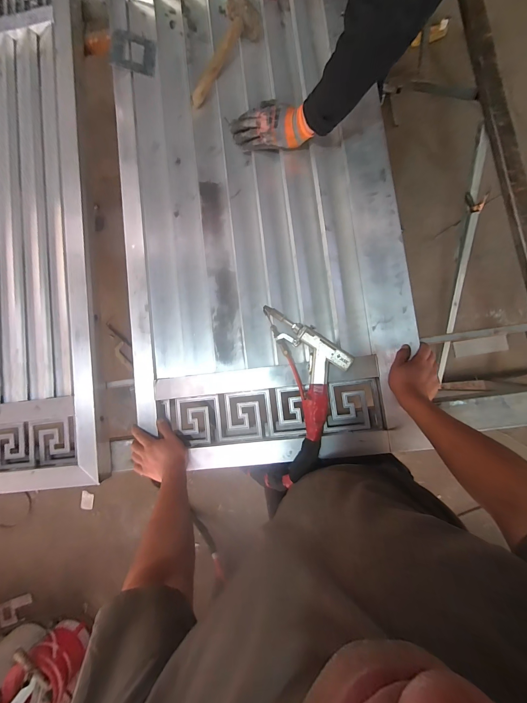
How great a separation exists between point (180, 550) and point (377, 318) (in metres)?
0.596

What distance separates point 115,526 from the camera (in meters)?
1.689

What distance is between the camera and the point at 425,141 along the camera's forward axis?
161.8 cm

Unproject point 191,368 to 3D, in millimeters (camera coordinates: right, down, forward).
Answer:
(-179, 41, 683)

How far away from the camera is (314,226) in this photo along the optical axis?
0.684 metres

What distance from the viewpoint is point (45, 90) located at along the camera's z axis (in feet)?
2.668

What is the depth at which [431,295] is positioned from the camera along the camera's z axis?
1451 mm

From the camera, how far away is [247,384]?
2.214ft

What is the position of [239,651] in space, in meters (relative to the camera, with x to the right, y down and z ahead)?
(-0.020, 0.244, 0.227)

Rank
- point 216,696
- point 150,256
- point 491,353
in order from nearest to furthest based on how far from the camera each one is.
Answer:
1. point 216,696
2. point 150,256
3. point 491,353

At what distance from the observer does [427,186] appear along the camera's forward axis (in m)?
1.658

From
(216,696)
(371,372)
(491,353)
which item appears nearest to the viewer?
(216,696)

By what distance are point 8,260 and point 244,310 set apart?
2.320 ft

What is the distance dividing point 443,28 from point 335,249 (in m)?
2.128

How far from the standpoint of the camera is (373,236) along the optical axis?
25.62 inches

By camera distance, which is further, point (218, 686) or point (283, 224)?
point (283, 224)

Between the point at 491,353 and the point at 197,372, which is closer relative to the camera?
the point at 197,372

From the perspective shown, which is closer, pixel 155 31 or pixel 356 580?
pixel 356 580

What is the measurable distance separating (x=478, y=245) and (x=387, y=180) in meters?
1.151

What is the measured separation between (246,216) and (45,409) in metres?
0.723

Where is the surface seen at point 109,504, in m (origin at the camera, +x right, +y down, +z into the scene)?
(-0.940, 0.927, 1.691)

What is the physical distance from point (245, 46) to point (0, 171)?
31.63 inches

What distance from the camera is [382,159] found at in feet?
2.134
